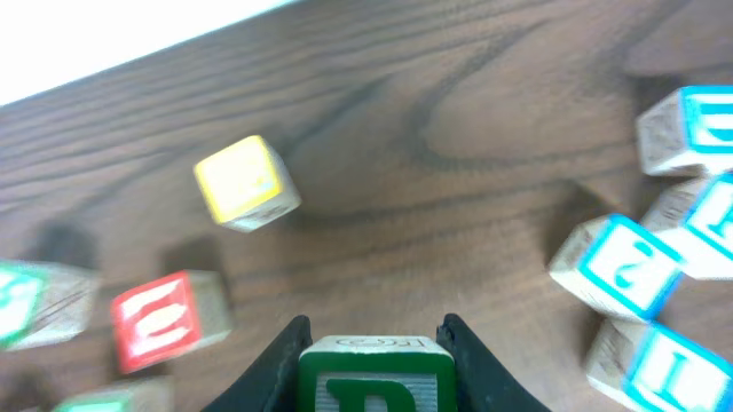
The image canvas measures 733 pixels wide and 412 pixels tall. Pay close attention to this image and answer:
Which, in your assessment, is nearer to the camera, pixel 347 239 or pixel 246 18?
pixel 347 239

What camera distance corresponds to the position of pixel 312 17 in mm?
208

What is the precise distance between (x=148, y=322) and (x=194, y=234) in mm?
50

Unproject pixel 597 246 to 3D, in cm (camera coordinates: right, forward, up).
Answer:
(8.8, 14.3, -1.6)

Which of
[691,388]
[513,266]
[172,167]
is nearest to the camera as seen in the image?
[691,388]

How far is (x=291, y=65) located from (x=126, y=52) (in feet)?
0.314

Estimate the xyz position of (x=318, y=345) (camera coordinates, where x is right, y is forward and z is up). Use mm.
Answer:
(-11, 78, -29)

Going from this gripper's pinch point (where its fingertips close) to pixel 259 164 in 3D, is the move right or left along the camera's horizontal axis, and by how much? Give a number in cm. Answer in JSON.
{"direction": "left", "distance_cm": 4.6}

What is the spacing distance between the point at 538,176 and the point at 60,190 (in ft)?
0.815

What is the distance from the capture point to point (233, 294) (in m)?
0.179

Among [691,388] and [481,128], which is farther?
[481,128]

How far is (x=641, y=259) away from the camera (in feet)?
0.459

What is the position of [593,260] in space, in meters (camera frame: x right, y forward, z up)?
(0.086, 0.141, -0.021)

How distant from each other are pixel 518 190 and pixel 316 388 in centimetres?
14.3

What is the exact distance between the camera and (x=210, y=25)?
0.210 m

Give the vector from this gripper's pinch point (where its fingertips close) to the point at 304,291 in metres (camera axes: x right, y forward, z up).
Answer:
(-0.030, 0.081, -0.007)

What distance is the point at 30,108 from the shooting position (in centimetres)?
21.0

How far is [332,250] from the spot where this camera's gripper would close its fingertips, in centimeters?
8.7

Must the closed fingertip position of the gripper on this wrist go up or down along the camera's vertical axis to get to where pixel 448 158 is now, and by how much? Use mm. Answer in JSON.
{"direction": "up", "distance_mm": 57}

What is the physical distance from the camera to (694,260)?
152 mm

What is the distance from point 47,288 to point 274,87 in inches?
5.47

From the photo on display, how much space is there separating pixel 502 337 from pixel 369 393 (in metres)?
0.116

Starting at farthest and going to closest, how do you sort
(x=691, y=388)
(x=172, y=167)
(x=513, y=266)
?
1. (x=172, y=167)
2. (x=513, y=266)
3. (x=691, y=388)

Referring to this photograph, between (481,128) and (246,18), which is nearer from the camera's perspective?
(481,128)

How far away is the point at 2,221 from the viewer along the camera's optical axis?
19.6 centimetres

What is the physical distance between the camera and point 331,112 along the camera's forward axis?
7.68 inches

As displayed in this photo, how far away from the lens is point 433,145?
0.187 meters
